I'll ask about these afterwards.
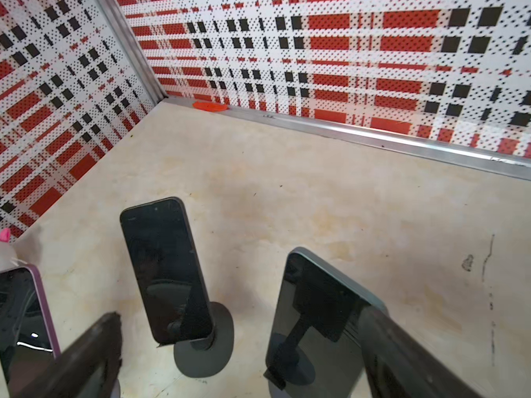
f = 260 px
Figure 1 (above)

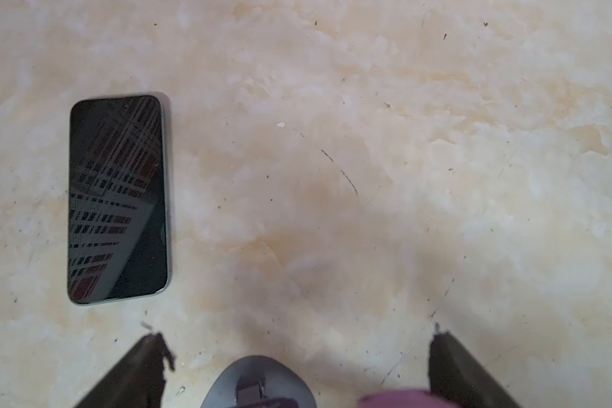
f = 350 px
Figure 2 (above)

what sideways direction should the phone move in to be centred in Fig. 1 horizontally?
right
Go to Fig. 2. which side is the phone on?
left
